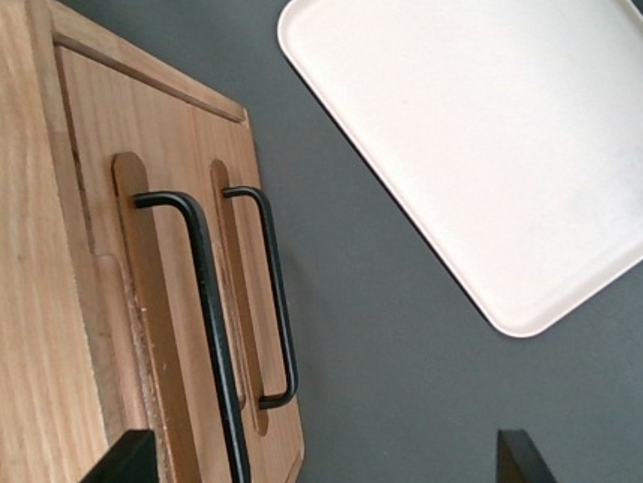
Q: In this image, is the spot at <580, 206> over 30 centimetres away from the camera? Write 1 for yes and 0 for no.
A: 1
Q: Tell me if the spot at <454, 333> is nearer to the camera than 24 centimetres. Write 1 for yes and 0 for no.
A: 0
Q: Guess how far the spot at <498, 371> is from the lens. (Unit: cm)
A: ~54.0 centimetres.
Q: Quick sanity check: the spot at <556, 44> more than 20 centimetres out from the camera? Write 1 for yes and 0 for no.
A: 1
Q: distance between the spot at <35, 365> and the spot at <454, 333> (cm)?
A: ~39.1 centimetres.
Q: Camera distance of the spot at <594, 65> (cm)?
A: ~50.1 centimetres.
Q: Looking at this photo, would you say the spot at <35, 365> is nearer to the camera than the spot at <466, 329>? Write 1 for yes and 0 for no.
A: 1
